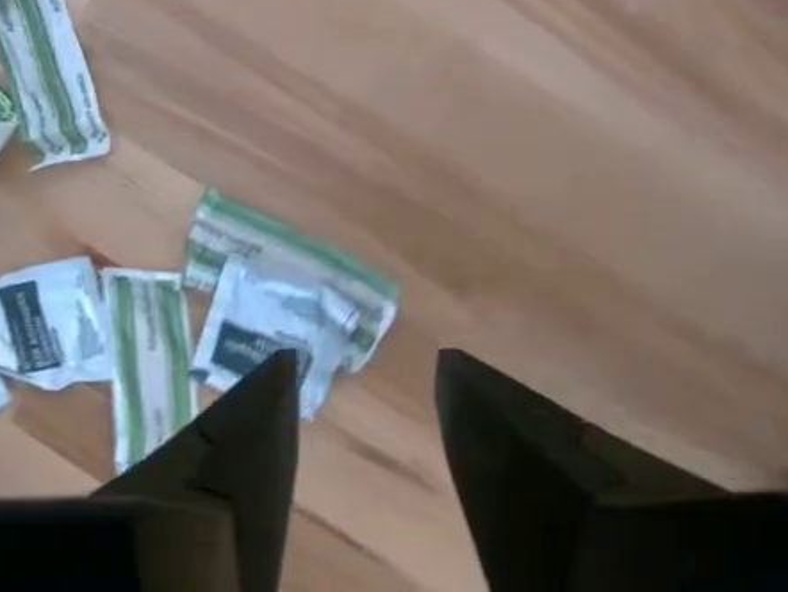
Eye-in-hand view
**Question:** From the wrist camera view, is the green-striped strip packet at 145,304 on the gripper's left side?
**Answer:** yep

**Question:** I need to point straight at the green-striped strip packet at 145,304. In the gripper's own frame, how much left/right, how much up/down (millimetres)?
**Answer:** 78 to the left, 35 down

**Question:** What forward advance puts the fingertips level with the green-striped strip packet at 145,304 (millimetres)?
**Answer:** 109

